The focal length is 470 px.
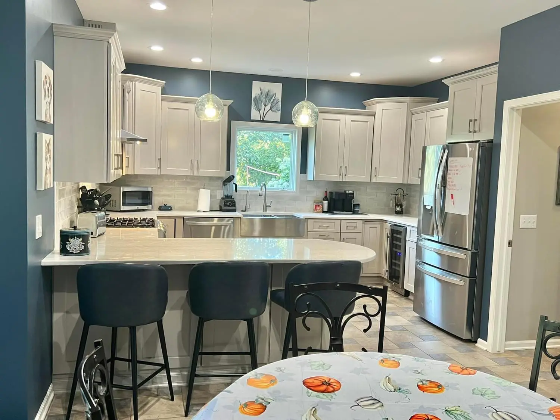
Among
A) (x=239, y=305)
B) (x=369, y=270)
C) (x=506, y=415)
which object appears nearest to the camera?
(x=506, y=415)

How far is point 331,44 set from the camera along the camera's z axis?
4664 millimetres

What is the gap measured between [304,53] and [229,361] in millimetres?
3328

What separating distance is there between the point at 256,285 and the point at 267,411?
1.37m

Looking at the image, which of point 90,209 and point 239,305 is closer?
point 239,305

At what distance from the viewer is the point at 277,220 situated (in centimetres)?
586

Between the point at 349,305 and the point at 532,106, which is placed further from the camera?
the point at 532,106

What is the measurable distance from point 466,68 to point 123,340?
479 centimetres

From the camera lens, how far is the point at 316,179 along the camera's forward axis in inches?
249

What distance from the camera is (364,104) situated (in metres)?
6.62

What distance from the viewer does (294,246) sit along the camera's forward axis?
3525 millimetres

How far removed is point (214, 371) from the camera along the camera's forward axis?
3.24 meters

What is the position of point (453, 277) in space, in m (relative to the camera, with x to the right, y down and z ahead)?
(1.58, 0.61, 4.26)

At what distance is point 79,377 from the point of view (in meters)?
1.18

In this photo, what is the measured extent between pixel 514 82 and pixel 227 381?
3228 mm

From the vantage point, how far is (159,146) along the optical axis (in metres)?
5.69

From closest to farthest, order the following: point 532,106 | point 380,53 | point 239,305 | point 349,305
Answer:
point 349,305, point 239,305, point 532,106, point 380,53

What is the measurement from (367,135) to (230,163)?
1890 mm

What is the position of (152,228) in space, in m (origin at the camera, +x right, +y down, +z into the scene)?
(-1.17, 0.17, 4.30)

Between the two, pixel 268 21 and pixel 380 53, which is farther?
pixel 380 53

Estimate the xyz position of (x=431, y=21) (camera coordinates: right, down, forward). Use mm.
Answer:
(1252, -1563, 3893)

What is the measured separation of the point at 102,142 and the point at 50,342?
4.35ft

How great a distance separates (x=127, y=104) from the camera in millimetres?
5320
